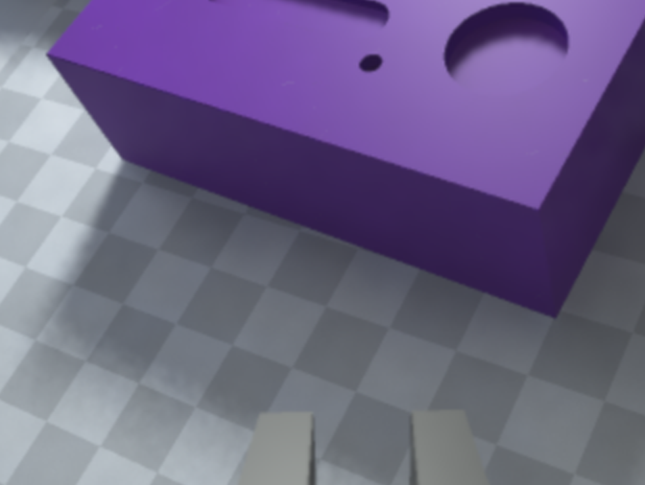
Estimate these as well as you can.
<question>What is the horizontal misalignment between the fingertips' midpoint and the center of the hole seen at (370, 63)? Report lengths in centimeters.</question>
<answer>19 cm</answer>
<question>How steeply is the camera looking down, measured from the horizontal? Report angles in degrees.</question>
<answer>52 degrees</answer>
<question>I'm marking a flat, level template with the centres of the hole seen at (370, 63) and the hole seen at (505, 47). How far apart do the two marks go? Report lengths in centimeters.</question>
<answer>4 cm</answer>
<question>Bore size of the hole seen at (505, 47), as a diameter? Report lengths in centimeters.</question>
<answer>4 cm</answer>
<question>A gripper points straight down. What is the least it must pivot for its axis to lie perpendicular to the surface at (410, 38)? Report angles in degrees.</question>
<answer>0 degrees</answer>
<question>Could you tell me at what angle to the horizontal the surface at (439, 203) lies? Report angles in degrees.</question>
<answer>90 degrees</answer>
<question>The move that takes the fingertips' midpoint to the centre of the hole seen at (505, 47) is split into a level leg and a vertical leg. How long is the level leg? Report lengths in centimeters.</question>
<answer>19 cm</answer>
